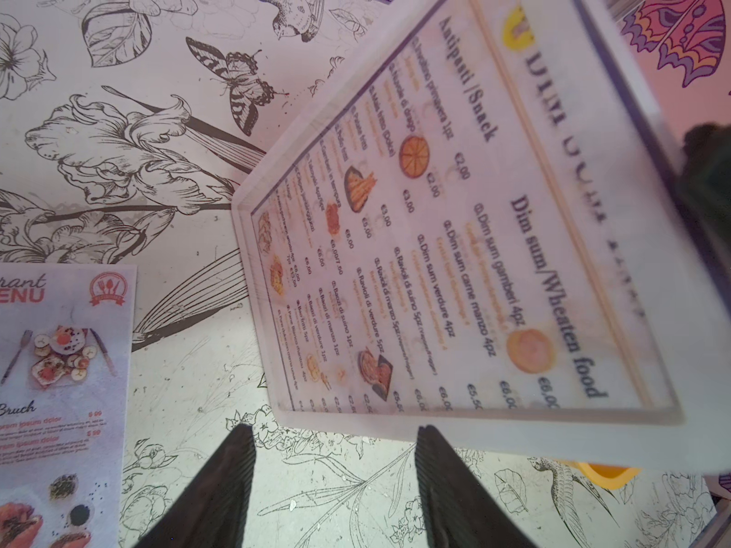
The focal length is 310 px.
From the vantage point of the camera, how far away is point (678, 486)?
1.484 feet

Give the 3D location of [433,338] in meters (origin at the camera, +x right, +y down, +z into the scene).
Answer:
(0.027, 0.025, 0.130)

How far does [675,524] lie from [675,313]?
543 millimetres

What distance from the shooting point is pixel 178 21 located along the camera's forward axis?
10.09 inches

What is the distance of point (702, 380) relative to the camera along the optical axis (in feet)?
0.272

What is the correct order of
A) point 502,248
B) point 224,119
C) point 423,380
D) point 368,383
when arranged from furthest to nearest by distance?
point 224,119
point 368,383
point 423,380
point 502,248

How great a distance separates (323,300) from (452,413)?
0.278 ft

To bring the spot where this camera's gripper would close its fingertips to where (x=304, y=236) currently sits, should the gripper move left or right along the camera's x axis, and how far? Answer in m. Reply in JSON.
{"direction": "left", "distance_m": 0.029}

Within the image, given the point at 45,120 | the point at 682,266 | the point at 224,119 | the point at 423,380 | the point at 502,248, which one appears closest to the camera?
the point at 682,266

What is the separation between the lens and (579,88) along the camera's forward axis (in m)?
0.092

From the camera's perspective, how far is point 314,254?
0.178 m

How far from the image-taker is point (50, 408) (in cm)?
16.3

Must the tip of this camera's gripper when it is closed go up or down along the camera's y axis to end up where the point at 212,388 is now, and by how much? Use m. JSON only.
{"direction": "down", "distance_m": 0.026}

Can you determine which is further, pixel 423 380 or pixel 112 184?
pixel 112 184

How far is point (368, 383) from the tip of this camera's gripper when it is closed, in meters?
0.063

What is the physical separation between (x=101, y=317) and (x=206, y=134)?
0.505ft

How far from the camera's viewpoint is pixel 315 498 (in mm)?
225

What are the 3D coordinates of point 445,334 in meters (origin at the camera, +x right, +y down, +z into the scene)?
(0.031, 0.023, 0.127)

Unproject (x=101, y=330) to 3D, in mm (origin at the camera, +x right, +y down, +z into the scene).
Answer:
(-169, 34, 182)

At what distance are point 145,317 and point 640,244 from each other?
248 millimetres

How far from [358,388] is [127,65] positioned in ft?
0.950

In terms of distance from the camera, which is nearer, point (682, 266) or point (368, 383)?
point (682, 266)

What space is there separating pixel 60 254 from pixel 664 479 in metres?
0.688

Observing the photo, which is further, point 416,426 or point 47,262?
point 47,262

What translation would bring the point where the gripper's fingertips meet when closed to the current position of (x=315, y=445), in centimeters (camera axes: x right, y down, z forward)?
(-3.0, 7.4, 13.8)

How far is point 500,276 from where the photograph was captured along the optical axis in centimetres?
11.1

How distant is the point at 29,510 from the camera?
15.0 cm
